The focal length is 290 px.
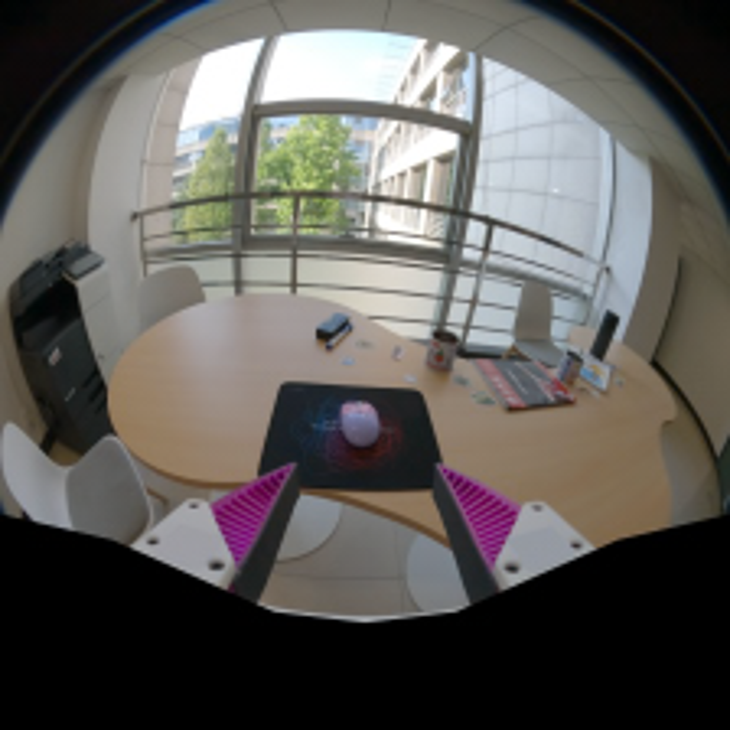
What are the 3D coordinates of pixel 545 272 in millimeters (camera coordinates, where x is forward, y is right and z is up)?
(1953, 1515, 773)

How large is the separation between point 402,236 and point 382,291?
16.34 inches

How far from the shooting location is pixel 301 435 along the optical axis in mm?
473

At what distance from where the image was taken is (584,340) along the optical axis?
106.1cm

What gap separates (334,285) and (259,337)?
1.279 m

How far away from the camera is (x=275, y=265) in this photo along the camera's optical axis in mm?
1852

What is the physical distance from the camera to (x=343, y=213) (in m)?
1.679

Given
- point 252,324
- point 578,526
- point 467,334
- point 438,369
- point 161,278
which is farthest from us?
point 467,334

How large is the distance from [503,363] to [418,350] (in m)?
0.255

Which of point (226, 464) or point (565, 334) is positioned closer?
point (226, 464)

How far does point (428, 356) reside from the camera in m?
0.694

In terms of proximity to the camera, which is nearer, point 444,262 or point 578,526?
point 578,526

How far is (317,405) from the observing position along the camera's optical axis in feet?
1.775

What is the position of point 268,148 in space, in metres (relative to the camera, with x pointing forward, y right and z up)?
(1.401, -0.644, 1.439)

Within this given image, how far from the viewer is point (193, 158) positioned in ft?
4.373

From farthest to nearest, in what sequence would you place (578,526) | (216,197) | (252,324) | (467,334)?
(467,334), (216,197), (252,324), (578,526)

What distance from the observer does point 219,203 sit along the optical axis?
5.120 feet

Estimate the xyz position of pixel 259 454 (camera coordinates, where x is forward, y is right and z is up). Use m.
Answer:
(0.426, -0.173, -0.147)

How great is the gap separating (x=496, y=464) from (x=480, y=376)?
28.8cm

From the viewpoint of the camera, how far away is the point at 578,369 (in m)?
0.680

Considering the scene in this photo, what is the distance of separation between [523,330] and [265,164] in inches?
79.15

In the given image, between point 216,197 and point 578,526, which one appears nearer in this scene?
point 578,526

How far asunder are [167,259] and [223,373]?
1.860 m
